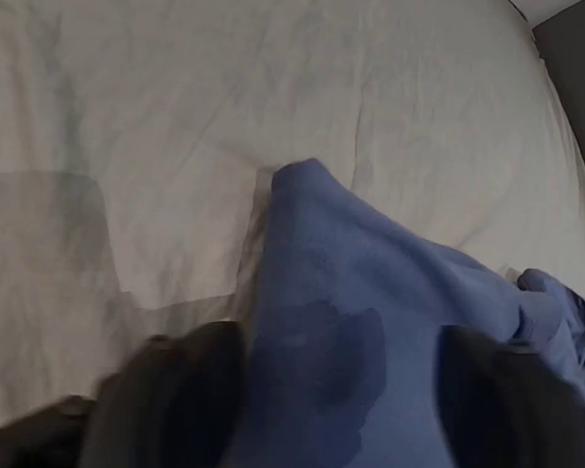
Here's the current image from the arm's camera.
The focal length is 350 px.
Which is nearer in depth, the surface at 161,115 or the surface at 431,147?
the surface at 161,115

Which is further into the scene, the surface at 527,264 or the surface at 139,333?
the surface at 527,264

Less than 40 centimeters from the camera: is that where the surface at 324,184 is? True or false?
true

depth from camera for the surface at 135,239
~11.6 centimeters

